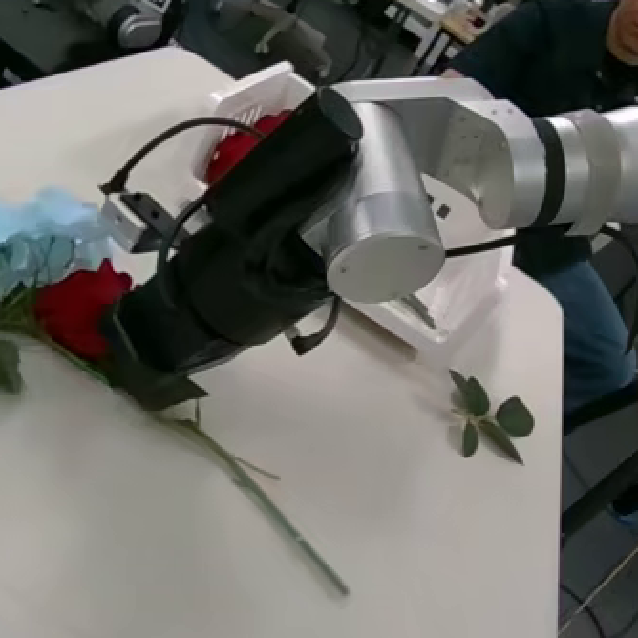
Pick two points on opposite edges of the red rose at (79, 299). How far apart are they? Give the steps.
True size ≈ 5.9 cm
Opposite edges: (63, 347), (90, 271)
Apparent size = sqrt((90 - 63)^2 + (347 - 271)^2) = 81 px
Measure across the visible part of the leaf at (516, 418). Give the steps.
True size ≈ 4.5 cm
Opposite edges: (502, 404), (530, 433)
Apparent size = sqrt((530 - 502)^2 + (433 - 404)^2) = 40 px
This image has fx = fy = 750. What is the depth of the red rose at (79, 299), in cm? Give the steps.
Distance from the camera = focal length * true size / apparent size = 750 * 5.9 / 81 = 54.6 cm
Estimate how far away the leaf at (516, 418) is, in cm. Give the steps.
Distance from the camera = focal length * true size / apparent size = 750 * 4.5 / 40 = 84.4 cm
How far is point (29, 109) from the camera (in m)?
0.807
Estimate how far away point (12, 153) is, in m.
0.730
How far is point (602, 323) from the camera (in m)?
1.623
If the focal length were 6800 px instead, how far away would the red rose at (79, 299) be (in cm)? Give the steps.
Distance from the camera = focal length * true size / apparent size = 6800 * 5.9 / 81 = 495.3 cm
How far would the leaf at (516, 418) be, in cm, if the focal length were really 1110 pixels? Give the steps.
Distance from the camera = focal length * true size / apparent size = 1110 * 4.5 / 40 = 124.9 cm
